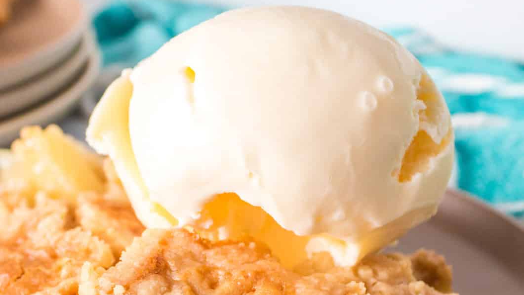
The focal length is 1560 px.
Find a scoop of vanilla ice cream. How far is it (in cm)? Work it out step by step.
Position in the image: (280, 134)
Opposite edges: (93, 116), (450, 149)
Span in the image = sqrt((450 - 93)^2 + (149 - 116)^2) = 359 px
Physical span: about 6.6 cm
Depth = focal length * physical span / span in the image = 1560 * 6.6 / 359 = 28.7 cm
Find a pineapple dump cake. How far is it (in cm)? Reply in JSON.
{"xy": [212, 268], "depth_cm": 28.5}
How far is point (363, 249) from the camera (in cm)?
29.1
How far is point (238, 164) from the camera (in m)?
0.28
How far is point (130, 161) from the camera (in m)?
0.30
